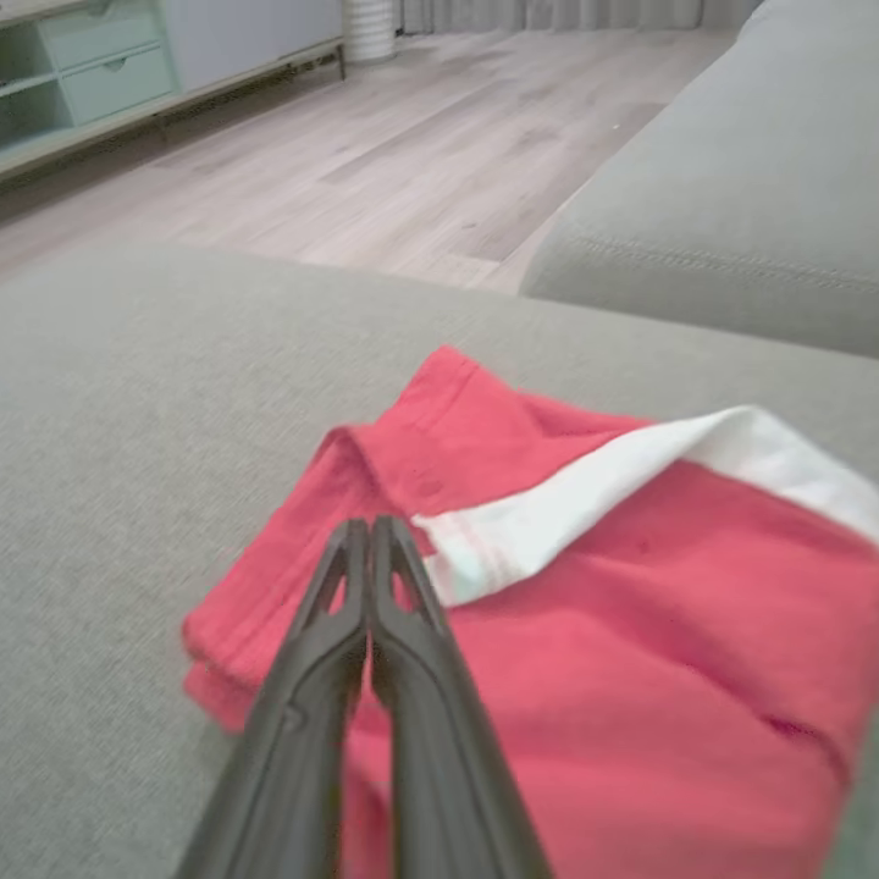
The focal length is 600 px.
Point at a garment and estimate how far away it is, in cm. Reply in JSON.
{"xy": [673, 630], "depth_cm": 13.4}
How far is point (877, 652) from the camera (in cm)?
12.8
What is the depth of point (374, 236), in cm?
141.8
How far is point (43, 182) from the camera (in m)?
2.18
